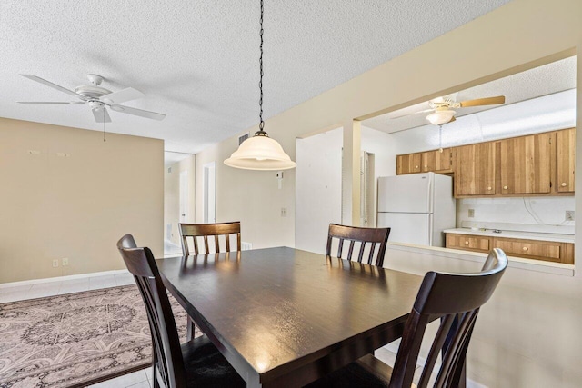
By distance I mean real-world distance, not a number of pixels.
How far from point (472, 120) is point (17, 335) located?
18.2 ft

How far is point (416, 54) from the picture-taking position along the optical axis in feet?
6.63

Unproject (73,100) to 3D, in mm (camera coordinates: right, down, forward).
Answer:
(-2503, -1077, 3070)

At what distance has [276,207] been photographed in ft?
11.7

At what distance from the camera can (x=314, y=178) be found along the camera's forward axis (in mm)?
3432

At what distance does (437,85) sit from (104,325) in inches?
139

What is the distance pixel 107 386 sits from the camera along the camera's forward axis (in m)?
1.74

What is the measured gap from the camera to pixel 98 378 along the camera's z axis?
5.90 feet

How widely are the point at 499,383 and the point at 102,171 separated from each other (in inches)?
214

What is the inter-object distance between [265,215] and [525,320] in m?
2.87

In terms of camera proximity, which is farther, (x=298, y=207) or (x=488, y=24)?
(x=298, y=207)

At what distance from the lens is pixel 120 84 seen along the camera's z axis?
8.50 ft

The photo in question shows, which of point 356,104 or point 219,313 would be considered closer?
point 219,313

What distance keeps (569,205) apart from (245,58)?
12.8ft

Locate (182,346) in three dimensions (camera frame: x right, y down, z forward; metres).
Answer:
(-0.53, 0.75, 1.31)

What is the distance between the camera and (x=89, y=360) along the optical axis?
2002 mm

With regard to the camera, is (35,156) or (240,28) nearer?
(240,28)

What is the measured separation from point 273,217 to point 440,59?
2.53 m

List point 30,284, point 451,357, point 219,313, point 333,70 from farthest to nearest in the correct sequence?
point 30,284, point 333,70, point 219,313, point 451,357

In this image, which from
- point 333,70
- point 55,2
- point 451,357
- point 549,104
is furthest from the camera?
point 549,104

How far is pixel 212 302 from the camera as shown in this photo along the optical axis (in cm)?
102

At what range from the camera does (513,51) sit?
156 cm

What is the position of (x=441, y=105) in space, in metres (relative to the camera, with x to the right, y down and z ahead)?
(1.47, -0.86, 2.60)
